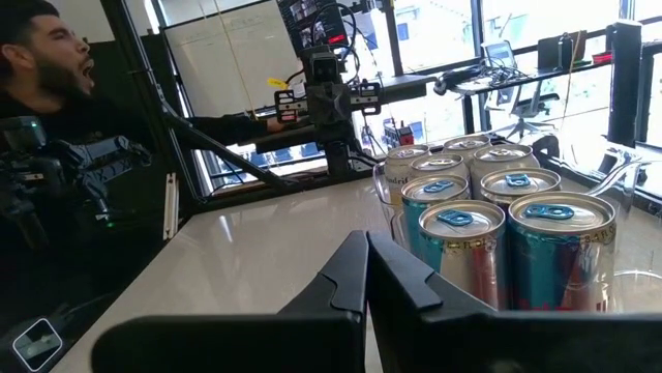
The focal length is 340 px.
If I'm looking through this camera, how far away is the spot at pixel 289,290 in inches? Leave out the unit. -> 16.4
Can you tell me which is farther away, the spot at pixel 278,187 or the spot at pixel 467,25? -> spot at pixel 467,25
From where the camera sits, does the spot at pixel 552,165 lie nearer than the spot at pixel 584,236? Write 1 for yes and 0 for no. -> 0
